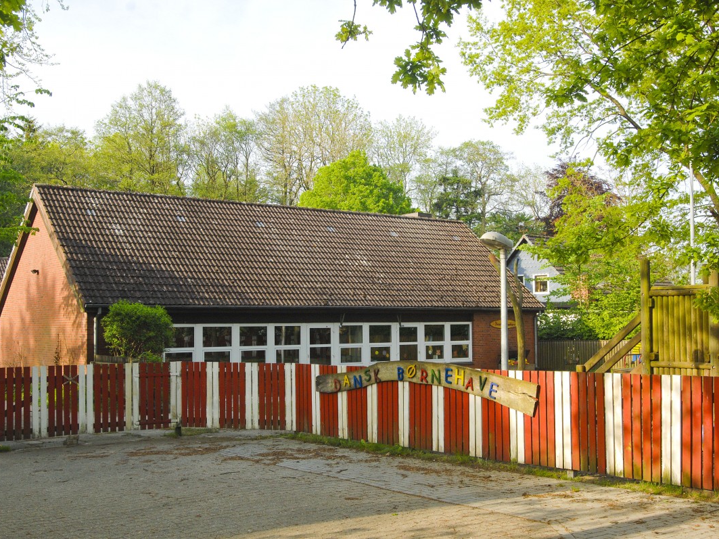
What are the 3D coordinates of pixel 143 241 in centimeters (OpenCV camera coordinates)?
(-687, -88, 2421)

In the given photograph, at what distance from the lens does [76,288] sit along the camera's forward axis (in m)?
20.9

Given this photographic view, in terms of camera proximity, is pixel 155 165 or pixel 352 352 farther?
pixel 155 165

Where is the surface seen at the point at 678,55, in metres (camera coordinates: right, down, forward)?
(7.03, -4.71, 16.85)

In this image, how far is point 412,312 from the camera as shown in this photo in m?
27.1

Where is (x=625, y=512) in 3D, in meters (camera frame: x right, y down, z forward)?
(2.82, 2.58, 8.10)

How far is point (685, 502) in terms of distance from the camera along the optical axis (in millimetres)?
8630

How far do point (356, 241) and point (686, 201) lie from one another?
1385cm

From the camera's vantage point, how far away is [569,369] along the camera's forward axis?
31551 millimetres

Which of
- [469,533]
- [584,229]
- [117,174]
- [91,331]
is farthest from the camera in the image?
[117,174]

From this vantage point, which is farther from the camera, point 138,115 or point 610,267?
point 138,115

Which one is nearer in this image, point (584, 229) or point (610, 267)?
point (584, 229)

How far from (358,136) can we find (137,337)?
3580 cm

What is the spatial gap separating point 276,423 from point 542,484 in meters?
6.72

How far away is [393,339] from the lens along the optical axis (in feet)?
87.5

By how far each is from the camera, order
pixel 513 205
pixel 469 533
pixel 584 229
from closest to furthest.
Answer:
pixel 469 533
pixel 584 229
pixel 513 205

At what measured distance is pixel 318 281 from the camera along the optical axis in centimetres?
2602

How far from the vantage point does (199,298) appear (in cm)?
2248

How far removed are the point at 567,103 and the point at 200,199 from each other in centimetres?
1884

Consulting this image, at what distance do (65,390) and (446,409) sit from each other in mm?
7268

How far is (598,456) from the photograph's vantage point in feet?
32.9

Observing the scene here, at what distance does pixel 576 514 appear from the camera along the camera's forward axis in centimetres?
804

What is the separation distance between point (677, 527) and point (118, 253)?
18869 millimetres
